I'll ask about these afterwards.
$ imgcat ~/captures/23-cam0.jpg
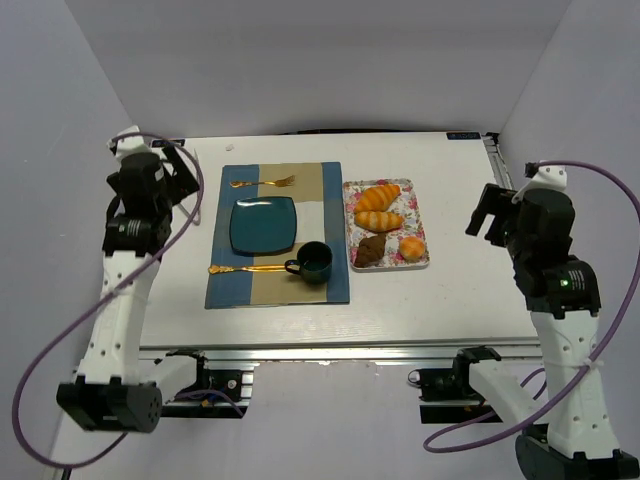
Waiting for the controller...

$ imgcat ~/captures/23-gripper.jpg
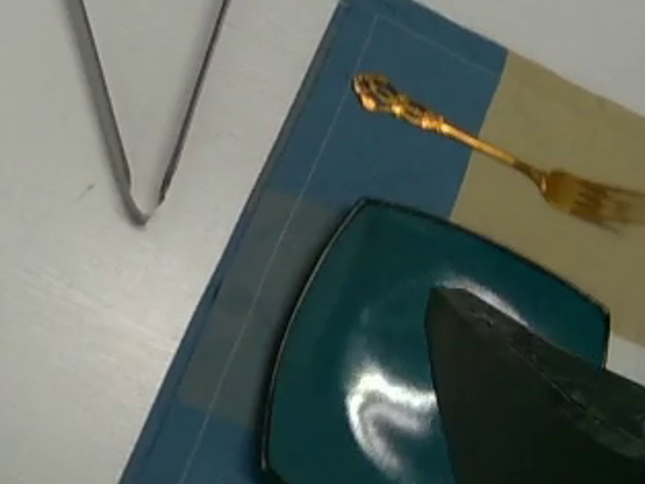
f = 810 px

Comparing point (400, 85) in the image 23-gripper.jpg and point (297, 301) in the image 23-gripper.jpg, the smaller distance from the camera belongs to point (297, 301) in the image 23-gripper.jpg.
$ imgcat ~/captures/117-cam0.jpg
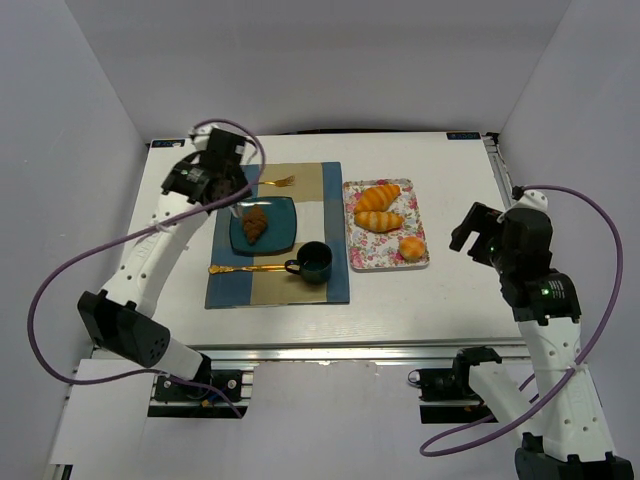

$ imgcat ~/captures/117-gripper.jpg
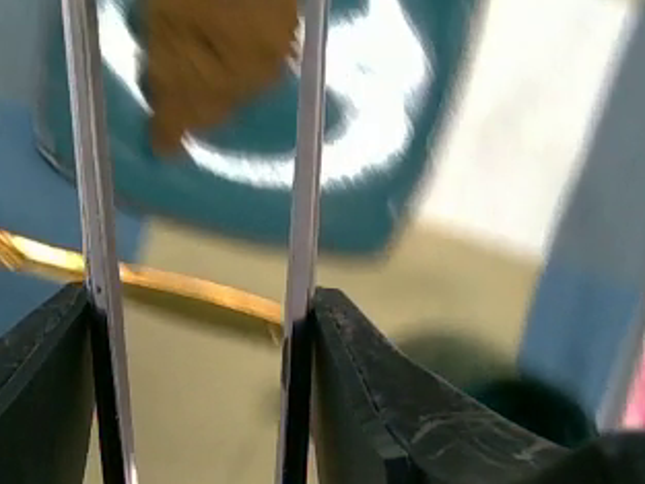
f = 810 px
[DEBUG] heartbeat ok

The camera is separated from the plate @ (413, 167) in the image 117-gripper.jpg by 38.9 cm.
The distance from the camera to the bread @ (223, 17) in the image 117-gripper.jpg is 35.9 cm.
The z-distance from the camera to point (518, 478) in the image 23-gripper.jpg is 10.7 cm.
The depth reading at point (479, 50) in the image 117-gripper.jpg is 40.5 cm.
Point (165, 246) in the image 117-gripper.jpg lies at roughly 38.5 cm from the camera.
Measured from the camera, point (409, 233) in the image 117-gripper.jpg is 41.1 cm away.
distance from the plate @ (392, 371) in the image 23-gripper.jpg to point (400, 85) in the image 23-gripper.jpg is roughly 18.6 cm
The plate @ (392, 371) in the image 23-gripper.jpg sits 45.8 cm from the camera.
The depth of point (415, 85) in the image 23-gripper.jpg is 53.0 cm.
